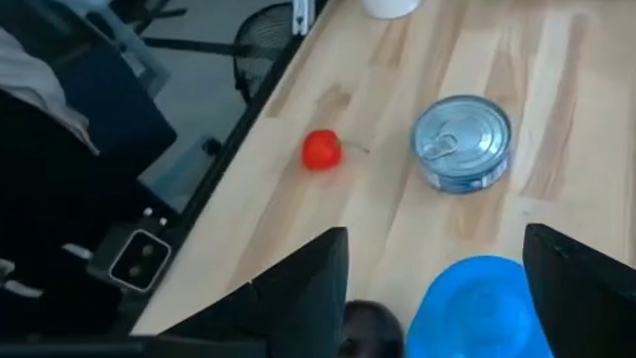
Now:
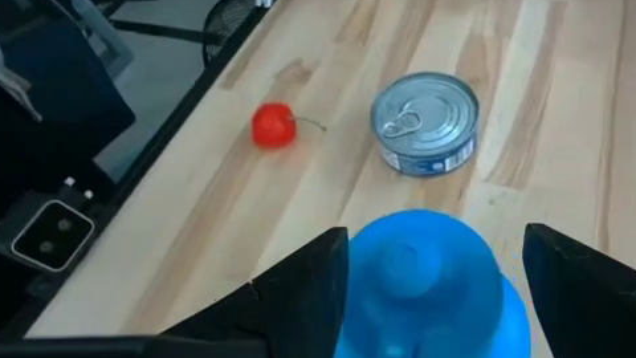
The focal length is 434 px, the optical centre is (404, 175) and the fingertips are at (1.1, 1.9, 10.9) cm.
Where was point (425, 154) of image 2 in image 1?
[464, 173]
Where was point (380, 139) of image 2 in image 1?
[421, 161]
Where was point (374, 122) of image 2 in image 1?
[414, 145]
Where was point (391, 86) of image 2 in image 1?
[428, 110]
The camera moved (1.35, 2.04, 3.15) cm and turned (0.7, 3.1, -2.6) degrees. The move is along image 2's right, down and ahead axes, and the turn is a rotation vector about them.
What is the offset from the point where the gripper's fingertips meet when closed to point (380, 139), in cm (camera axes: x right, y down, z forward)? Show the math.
Match in image 1: (421, 161)
Lens distortion: small
Without the rotation = (421, 161) rotated by (-0.7, -3.1, 2.6) degrees = (398, 167)
Disparity in y = 167 - 139 = 28 px
Pixels from centre = 167 - 175 = -8 px
Depth = (focal length * move down - pixels from centre * move ahead) / disparity = (434 * 2.04 - (-8) * 3.15) / 28 = (885.36 - (-25.2)) / 28 = 910.56 / 28 = 32.5 cm
Right of the camera = (x - centre x) * depth / focal length = (380 - 404) * 32.5 / 434 = -1.8 cm
Down from the camera = (y - centre y) * depth / focal length = (139 - 175) * 32.5 / 434 = -2.7 cm
From the fingertips = (right, down, depth) - fingertips = (-1.8, -2.7, 32.5) - (1.1, 1.9, 10.9) = (-2.9, -4.6, 21.6) cm
Is that point where the fingertips would close? no
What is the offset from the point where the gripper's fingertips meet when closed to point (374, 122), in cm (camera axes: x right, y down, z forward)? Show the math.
Match in image 1: (414, 145)
Lens distortion: small
Without the rotation = (414, 145) rotated by (-0.7, -3.1, 2.6) degrees = (392, 150)
Disparity in y = 150 - 122 = 28 px
Pixels from centre = 150 - 175 = -25 px
Depth = (focal length * move down - pixels from centre * move ahead) / disparity = (434 * 2.04 - (-25) * 3.15) / 28 = (885.36 - (-78.75)) / 28 = 964.11 / 28 = 34.4 cm
Right of the camera = (x - centre x) * depth / focal length = (374 - 404) * 34.4 / 434 = -2.4 cm
Down from the camera = (y - centre y) * depth / focal length = (122 - 175) * 34.4 / 434 = -4.2 cm
From the fingertips = (right, down, depth) - fingertips = (-2.4, -4.2, 34.4) - (1.1, 1.9, 10.9) = (-3.5, -6.1, 23.5) cm
Is that point where the fingertips would close? no
